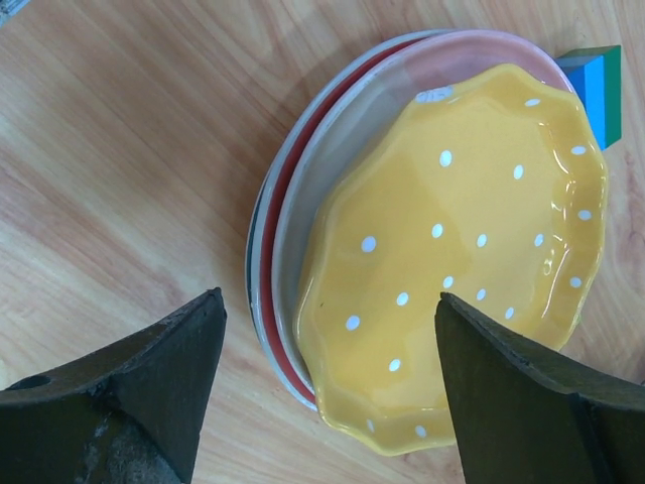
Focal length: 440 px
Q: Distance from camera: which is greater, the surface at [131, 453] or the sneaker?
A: Sneaker not visible.
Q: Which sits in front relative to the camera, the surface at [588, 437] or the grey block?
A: Can't see any grey block.
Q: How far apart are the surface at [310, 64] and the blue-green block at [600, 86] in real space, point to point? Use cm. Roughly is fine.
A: 19 centimetres.
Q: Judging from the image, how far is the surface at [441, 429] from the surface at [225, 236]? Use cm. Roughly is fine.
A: 16 centimetres.
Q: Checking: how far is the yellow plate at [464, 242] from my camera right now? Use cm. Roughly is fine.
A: 22 centimetres.
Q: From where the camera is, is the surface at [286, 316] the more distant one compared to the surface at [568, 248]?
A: No.
